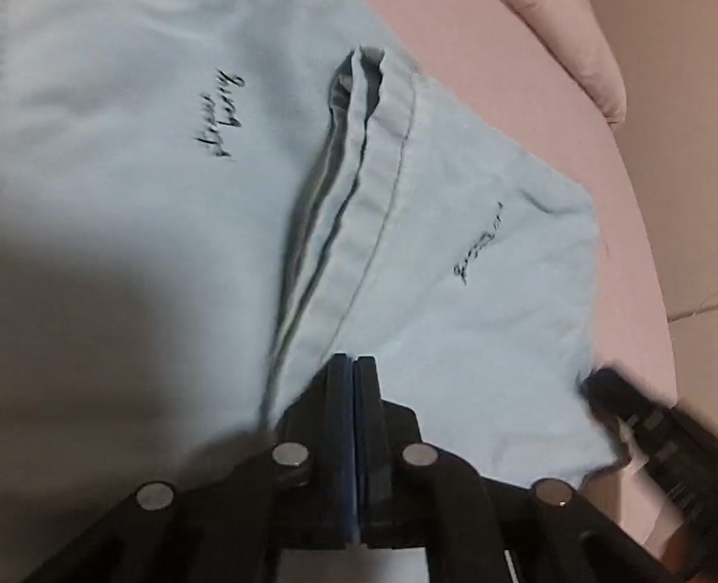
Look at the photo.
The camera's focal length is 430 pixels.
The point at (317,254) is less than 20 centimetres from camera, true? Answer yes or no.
Yes
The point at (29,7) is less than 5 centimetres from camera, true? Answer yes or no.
No
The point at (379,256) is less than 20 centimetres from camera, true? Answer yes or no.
Yes
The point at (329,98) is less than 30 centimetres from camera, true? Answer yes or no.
Yes
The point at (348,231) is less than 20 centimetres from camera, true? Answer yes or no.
Yes
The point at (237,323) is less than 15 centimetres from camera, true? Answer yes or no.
Yes
